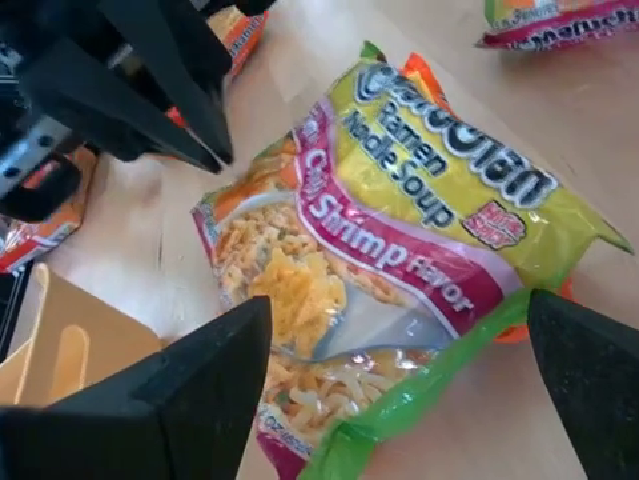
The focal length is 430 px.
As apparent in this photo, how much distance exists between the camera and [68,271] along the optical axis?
458 mm

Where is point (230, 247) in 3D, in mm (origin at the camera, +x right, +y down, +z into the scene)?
(-35, 3, 178)

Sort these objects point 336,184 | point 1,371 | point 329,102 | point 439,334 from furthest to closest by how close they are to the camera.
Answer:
point 1,371 > point 329,102 > point 336,184 > point 439,334

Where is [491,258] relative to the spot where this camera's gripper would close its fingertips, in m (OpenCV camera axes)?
(0.030, -0.013, 0.015)

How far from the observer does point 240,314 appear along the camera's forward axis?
91 mm

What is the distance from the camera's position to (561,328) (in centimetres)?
8.6

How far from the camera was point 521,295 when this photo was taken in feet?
0.395

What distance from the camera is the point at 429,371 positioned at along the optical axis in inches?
4.91

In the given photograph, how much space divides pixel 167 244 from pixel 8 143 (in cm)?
15.5

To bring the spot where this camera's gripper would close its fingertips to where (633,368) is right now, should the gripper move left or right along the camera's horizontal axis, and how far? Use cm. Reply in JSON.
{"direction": "right", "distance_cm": 3.0}

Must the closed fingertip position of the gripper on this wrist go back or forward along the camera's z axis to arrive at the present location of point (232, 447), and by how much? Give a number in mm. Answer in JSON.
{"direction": "back", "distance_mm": 27}

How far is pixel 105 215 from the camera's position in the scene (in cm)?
46.2

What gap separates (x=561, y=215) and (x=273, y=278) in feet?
0.317

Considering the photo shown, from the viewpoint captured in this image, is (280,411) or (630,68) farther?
(630,68)

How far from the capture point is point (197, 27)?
7.73 inches

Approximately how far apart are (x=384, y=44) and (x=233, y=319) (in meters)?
0.250

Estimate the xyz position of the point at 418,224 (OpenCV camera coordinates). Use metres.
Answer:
(0.032, -0.005, 0.138)

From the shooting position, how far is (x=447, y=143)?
14.7cm

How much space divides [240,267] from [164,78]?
78 mm

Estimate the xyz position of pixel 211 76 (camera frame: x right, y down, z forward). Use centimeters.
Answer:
(-5.0, -7.5, 20.5)

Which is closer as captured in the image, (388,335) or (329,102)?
(388,335)

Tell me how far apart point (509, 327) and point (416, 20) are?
22.2 centimetres

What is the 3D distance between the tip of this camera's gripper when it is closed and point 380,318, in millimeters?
23

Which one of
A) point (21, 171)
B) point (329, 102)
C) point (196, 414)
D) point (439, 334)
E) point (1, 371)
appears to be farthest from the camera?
point (1, 371)

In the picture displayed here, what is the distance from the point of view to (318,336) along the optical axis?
0.138 m

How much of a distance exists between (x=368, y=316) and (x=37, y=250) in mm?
491

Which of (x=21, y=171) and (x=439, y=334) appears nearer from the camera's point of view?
(x=439, y=334)
